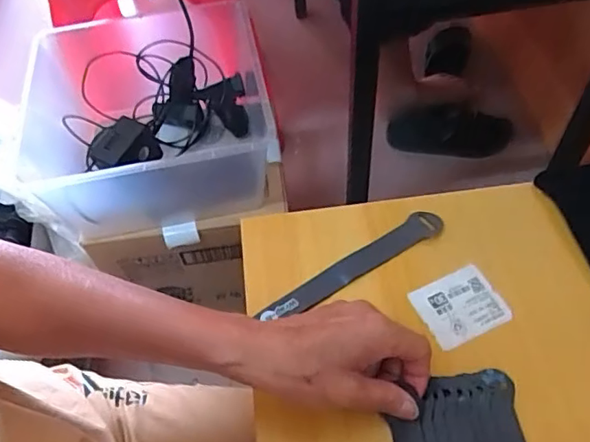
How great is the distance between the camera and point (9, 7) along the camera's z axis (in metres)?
1.74

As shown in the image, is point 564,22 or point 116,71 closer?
point 116,71

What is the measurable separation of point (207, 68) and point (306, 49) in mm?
543

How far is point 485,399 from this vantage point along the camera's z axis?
1.145 feet

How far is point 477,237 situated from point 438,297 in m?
0.06

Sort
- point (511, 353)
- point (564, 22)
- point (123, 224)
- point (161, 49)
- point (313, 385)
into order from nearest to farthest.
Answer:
1. point (313, 385)
2. point (511, 353)
3. point (123, 224)
4. point (161, 49)
5. point (564, 22)

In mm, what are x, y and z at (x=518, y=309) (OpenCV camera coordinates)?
(159, 63, 384)

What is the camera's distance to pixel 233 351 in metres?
0.30

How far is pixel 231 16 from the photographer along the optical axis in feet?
2.52

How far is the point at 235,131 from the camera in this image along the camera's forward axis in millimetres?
820

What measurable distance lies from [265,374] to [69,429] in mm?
145

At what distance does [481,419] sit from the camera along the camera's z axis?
0.34 metres

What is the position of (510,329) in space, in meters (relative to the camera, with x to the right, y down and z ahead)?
(0.150, 0.076, 0.376)

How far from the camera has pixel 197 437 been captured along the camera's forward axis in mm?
437

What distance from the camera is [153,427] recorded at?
0.44 meters

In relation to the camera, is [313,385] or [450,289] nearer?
[313,385]

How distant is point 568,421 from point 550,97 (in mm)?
1010

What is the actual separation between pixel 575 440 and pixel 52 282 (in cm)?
33.7

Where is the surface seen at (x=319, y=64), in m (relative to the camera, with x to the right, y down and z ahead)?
(0.058, -0.368, 1.255)

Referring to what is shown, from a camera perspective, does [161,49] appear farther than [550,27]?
No

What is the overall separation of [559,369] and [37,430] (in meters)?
0.34

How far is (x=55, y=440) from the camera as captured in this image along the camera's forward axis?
0.33m

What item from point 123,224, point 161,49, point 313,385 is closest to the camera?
point 313,385
